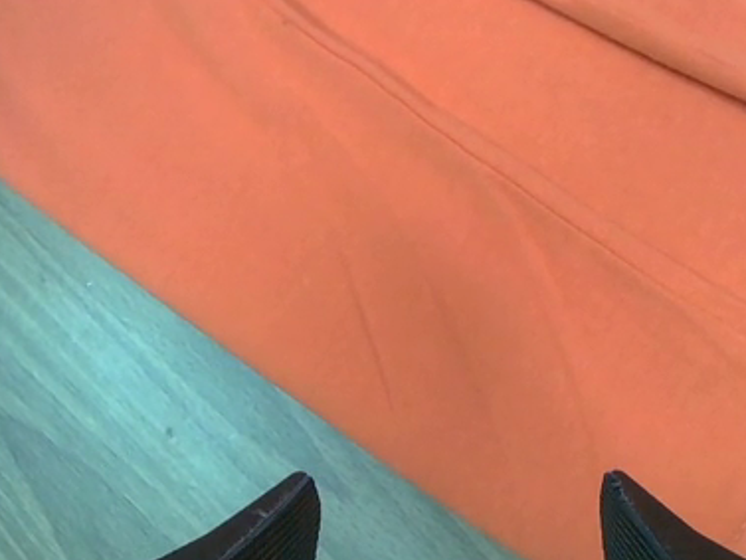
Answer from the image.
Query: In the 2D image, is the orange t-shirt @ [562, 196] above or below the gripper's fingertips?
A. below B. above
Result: B
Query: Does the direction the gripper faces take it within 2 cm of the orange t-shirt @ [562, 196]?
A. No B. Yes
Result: A
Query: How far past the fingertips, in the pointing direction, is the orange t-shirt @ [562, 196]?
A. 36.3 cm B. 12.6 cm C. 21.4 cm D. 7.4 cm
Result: B
